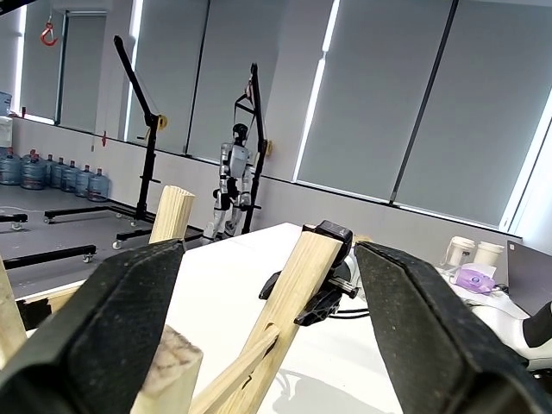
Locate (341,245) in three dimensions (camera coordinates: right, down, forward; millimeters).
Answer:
(64, 19, 256)

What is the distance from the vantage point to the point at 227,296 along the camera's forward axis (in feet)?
1.852

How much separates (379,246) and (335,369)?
1.347 feet

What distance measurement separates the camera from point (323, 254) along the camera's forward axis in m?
0.241

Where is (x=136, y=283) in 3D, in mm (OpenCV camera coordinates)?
(-35, 14, 66)

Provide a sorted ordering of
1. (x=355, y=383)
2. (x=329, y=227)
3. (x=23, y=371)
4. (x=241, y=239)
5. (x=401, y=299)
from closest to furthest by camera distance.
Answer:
(x=23, y=371), (x=401, y=299), (x=329, y=227), (x=355, y=383), (x=241, y=239)

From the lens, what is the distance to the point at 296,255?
25.1 cm

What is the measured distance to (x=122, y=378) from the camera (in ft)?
0.201

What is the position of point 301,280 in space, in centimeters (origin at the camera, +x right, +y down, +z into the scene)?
(2.3, 5.1, 24.0)

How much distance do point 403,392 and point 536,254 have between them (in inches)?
44.12

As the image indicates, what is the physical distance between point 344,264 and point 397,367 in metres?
0.255

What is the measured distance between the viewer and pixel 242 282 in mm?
644

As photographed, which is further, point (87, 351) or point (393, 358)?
point (393, 358)

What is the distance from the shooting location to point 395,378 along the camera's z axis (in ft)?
0.231

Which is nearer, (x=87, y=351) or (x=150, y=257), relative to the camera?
(x=87, y=351)

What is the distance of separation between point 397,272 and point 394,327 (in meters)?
0.015

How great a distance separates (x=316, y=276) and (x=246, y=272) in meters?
0.480

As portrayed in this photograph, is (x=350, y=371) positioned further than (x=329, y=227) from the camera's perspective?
Yes

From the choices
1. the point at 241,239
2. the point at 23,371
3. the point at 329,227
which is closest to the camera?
the point at 23,371

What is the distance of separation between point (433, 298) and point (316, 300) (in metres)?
0.191

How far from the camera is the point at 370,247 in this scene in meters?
0.088

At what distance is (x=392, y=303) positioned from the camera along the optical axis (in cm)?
7.2

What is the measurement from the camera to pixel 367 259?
0.089 metres
